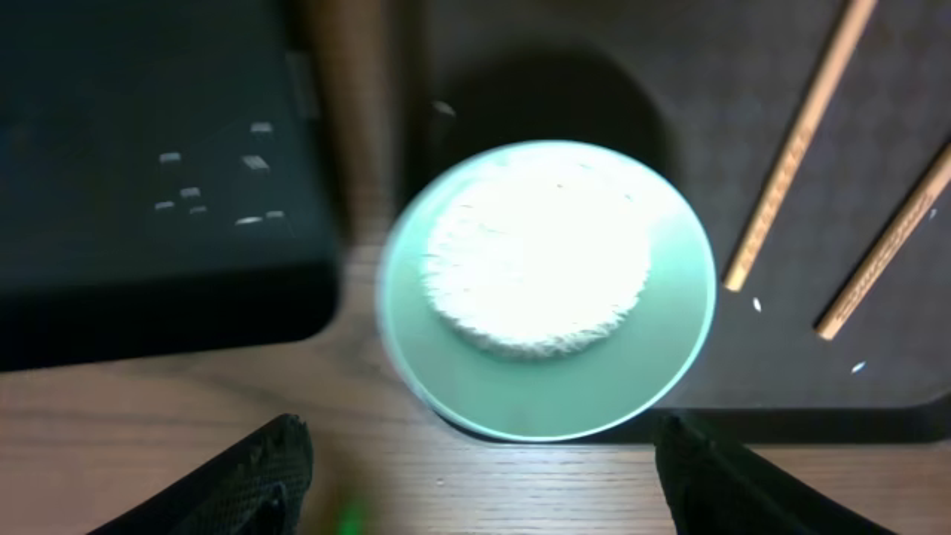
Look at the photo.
the pale green bowl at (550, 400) distance along gripper axis: 9.4 cm
left/right shift for the pale green bowl: right 3.2 cm
